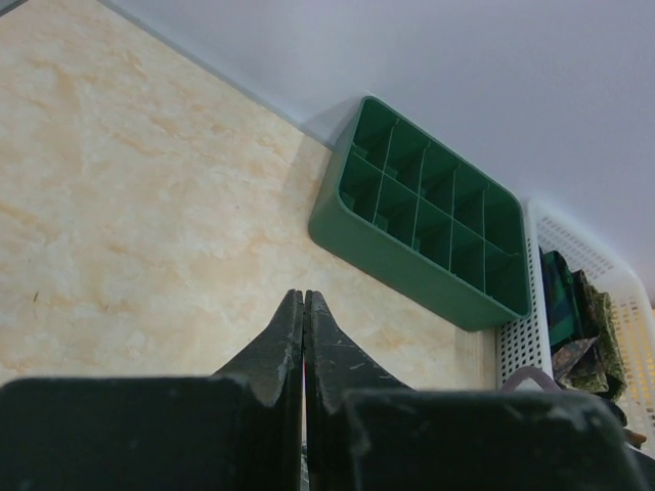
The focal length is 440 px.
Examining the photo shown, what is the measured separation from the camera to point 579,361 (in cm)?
65.9

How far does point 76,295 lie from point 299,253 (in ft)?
0.806

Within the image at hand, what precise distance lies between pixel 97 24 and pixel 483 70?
48.9cm

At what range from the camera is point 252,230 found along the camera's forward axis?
20.00 inches

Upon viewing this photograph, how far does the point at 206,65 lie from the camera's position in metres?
0.612

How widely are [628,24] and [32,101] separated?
0.642 m

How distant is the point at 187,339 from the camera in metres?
0.407

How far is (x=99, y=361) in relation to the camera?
0.357 m

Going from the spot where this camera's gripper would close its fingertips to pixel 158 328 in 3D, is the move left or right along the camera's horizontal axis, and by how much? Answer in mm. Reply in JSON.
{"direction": "left", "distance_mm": 147}

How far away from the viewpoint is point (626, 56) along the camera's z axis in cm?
52.0

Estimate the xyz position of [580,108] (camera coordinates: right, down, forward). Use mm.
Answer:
(324, -175, 580)

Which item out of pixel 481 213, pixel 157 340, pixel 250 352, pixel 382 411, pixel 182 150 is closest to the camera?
pixel 382 411

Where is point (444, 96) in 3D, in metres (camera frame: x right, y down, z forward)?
(0.157, -0.201, 0.605)

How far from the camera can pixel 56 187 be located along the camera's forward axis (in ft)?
1.337

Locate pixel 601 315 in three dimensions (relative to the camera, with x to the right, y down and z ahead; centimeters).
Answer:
(41.9, 10.8, 69.6)

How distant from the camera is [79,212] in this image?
1.341 feet

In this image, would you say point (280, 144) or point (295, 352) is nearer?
point (295, 352)

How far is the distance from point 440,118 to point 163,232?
0.411m

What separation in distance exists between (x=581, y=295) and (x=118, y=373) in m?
0.667

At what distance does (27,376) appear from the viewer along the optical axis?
0.324 m

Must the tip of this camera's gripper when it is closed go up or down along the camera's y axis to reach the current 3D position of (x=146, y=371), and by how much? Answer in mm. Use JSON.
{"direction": "down", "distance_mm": 90}

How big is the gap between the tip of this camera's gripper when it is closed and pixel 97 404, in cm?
11.6

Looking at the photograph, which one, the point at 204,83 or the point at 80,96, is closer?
the point at 80,96

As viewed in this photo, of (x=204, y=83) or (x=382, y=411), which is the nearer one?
(x=382, y=411)

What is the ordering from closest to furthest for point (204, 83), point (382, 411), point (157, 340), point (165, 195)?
point (382, 411), point (157, 340), point (165, 195), point (204, 83)

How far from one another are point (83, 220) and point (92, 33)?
270mm

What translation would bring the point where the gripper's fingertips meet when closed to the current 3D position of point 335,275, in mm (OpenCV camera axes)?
(17, 18, 394)
